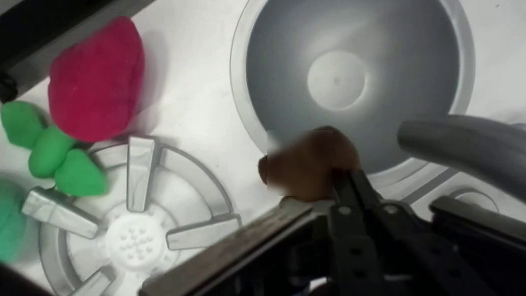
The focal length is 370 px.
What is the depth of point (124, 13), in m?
0.71
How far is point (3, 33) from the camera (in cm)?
66.3
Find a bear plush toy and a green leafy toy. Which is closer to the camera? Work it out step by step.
Bear plush toy: pixel (309, 164), depth ~ 16.6 cm
Green leafy toy: pixel (50, 148), depth ~ 23.7 cm
Comparison: 16.6 < 23.7
Answer: bear plush toy
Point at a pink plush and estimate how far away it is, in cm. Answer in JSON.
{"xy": [96, 81], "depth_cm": 20.9}
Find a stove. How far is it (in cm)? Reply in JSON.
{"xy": [135, 238], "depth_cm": 24.8}
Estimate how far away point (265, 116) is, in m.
0.25
